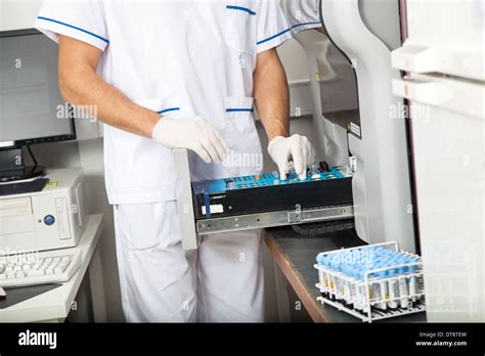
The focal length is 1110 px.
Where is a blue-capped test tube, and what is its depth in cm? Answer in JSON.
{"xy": [403, 286], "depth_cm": 237.8}
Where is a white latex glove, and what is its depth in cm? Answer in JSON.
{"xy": [192, 137], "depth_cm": 296.0}
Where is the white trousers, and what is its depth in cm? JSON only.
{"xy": [184, 271], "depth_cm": 316.4}
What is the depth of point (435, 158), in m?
2.197
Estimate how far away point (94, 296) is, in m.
4.091
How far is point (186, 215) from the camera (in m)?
2.858
